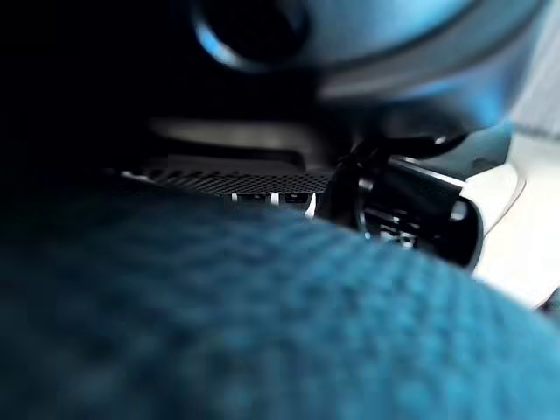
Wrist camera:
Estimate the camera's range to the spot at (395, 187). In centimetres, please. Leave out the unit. 7.3
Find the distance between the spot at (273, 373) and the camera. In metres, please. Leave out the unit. 0.032
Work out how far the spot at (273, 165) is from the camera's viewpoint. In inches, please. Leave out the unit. 2.7
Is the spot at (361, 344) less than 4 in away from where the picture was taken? Yes.
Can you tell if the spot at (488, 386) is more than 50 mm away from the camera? No.
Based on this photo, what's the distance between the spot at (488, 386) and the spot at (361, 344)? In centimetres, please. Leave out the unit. 1.8
